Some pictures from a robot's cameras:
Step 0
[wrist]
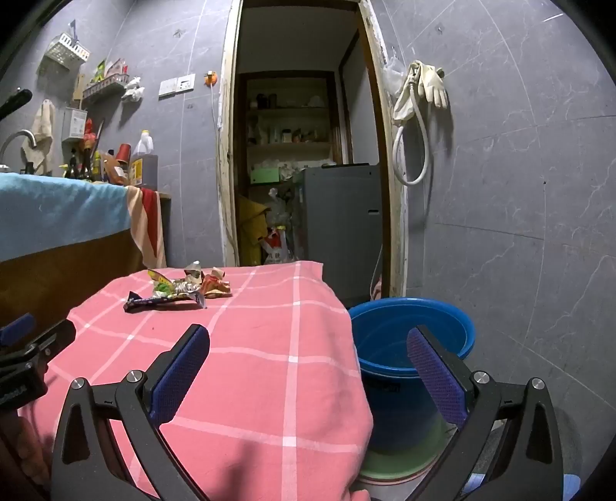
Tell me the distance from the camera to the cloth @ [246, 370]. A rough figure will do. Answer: The depth is 20 cm.
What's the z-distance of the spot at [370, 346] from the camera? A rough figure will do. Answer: 52 cm or so.
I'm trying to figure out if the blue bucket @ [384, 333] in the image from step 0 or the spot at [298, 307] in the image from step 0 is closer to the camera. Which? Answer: The spot at [298, 307] in the image from step 0, it seems.
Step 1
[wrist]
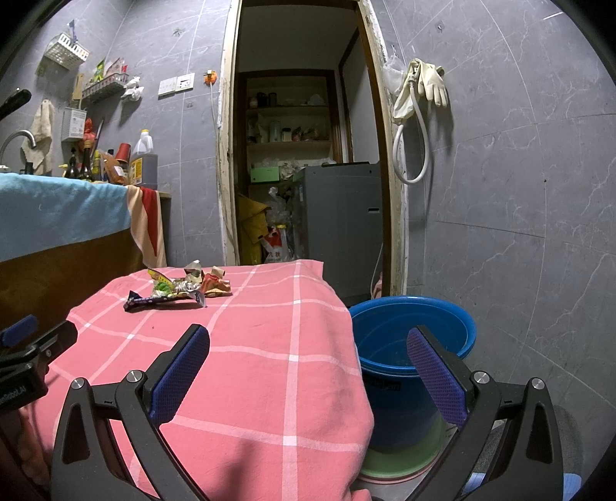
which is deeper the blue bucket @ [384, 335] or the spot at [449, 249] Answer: It's the spot at [449, 249].
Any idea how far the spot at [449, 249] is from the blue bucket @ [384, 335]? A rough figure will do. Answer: My estimate is 51 cm.
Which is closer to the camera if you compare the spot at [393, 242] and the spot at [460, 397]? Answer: The spot at [460, 397] is nearer.
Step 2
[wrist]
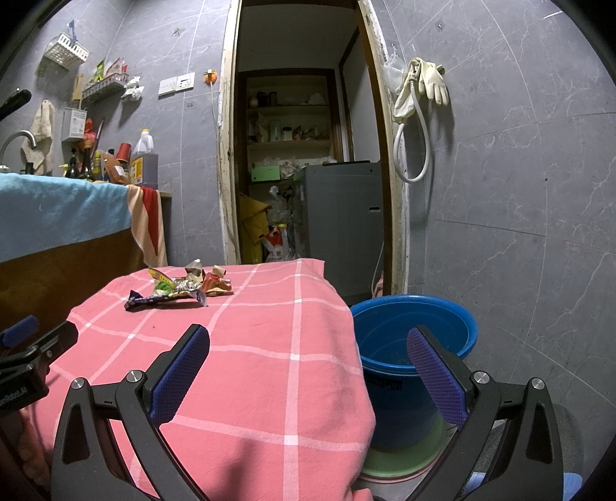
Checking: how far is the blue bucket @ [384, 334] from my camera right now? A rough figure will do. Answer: 52 cm from the camera.
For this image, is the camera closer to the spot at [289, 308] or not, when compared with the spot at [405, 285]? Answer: yes
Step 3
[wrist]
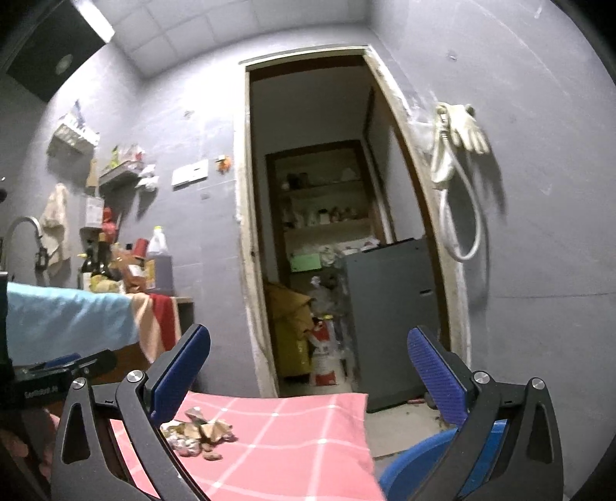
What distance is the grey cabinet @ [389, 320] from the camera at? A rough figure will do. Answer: The camera is 106 cm from the grey cabinet @ [389, 320].
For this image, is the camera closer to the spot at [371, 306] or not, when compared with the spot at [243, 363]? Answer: no
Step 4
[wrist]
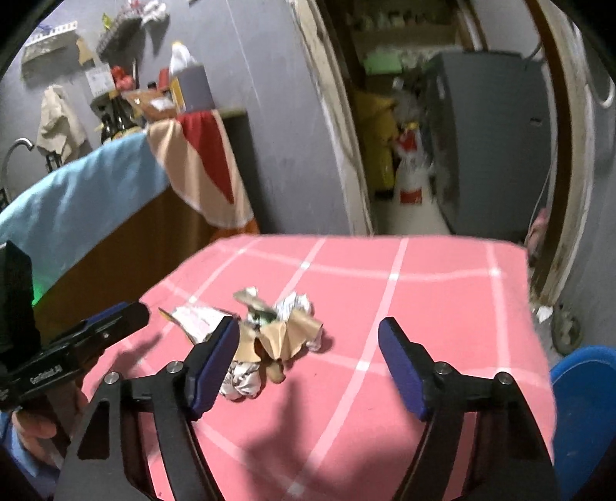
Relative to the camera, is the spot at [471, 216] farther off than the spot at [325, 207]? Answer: yes
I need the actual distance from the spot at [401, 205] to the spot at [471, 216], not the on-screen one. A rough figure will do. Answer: That's roughly 62 cm.
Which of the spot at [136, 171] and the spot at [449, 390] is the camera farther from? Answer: That would be the spot at [136, 171].
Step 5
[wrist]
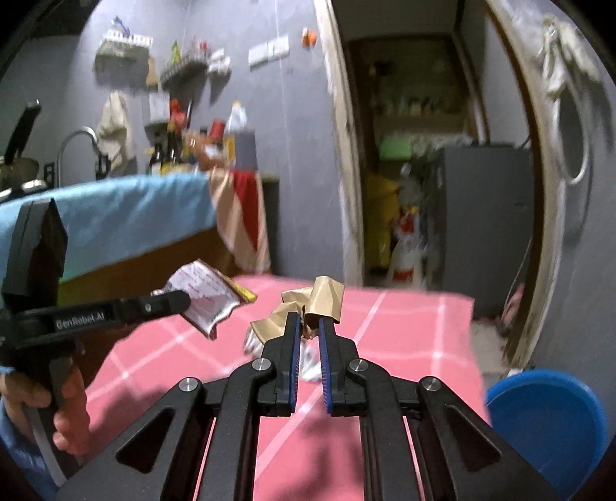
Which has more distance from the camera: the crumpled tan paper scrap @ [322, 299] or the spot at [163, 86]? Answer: the spot at [163, 86]
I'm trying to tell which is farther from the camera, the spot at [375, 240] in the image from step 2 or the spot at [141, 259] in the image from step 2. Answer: The spot at [375, 240] in the image from step 2 lies farther out.
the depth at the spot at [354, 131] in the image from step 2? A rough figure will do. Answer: It's about 177 cm away.
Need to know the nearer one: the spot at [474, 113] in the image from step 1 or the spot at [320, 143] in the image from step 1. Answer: The nearer one is the spot at [474, 113] in the image from step 1.
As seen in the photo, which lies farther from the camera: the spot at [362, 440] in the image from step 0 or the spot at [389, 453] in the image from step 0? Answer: The spot at [389, 453] in the image from step 0 is the more distant one.
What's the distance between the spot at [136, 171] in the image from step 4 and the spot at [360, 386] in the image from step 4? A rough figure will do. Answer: That's roughly 41 cm.
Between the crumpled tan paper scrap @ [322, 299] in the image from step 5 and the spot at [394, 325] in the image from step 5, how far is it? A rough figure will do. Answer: About 22 cm, straight-line.
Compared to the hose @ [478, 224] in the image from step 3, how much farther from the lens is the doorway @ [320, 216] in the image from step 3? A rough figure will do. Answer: My estimate is 151 cm.
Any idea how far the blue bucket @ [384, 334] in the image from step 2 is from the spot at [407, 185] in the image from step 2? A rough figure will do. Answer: About 67 cm.
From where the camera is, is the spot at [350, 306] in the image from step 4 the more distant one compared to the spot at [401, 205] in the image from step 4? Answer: no
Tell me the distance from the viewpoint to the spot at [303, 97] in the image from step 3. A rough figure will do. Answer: About 151 cm from the camera.
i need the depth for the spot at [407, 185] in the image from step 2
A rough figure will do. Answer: 91 cm.
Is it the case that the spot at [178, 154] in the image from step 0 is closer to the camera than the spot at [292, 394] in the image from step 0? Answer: no
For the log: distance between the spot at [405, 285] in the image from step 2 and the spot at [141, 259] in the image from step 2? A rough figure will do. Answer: Roughly 104 cm in a straight line.
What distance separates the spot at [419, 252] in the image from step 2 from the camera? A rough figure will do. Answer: Approximately 97 cm.
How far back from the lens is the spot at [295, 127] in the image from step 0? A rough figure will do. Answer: Roughly 202 cm.
